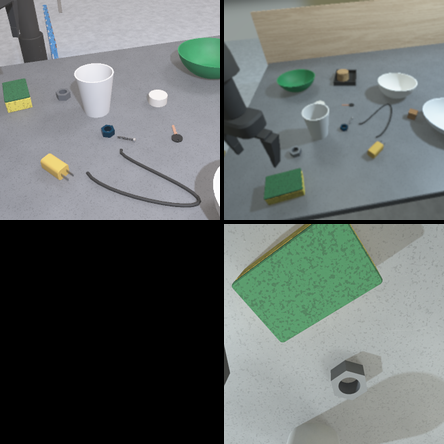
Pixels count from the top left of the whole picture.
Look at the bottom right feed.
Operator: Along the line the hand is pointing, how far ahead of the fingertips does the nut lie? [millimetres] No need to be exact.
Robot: 130 mm
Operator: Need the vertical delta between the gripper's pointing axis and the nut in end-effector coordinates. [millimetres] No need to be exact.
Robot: down by 131 mm
